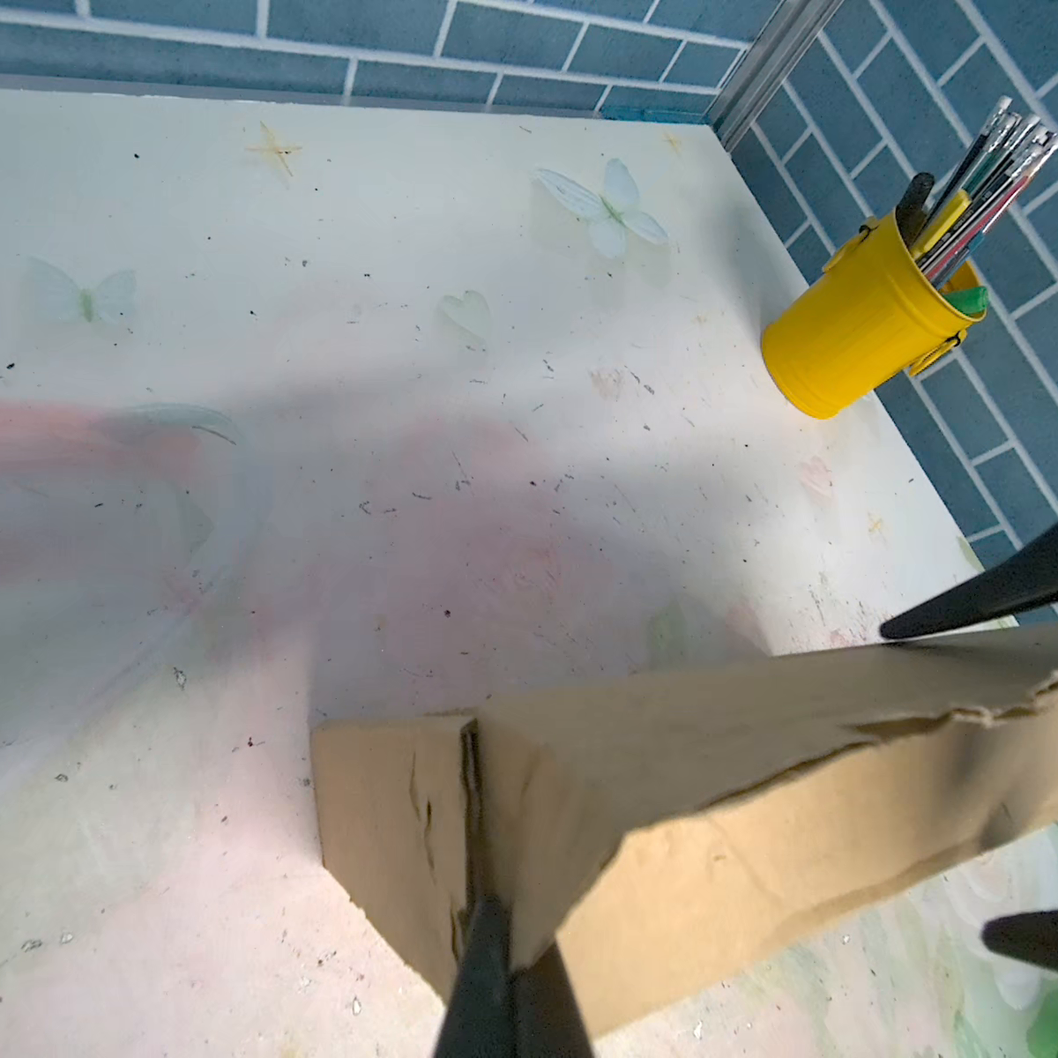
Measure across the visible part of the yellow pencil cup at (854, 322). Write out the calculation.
Real span ≈ 8.8 cm
Endpoints: (816, 281), (898, 369)
Span in pixels = √((898 - 816)² + (369 - 281)²) = 120 px
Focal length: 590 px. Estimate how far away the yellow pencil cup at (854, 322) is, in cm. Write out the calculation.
Distance = focal length · real span / span in pixels = 590 · 8.8 / 120 = 43.3 cm
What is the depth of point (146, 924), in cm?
20.8
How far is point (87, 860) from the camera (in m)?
0.206
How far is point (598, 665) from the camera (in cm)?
32.3
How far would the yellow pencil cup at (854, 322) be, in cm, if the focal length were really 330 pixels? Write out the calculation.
Distance = focal length · real span / span in pixels = 330 · 8.8 / 120 = 24.2 cm
